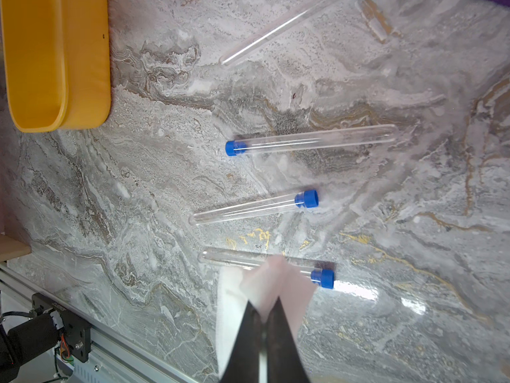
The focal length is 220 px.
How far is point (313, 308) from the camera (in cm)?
22.6
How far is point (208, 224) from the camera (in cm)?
27.6
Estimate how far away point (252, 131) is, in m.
0.241
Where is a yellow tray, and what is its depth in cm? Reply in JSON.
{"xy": [67, 98], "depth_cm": 27.6}
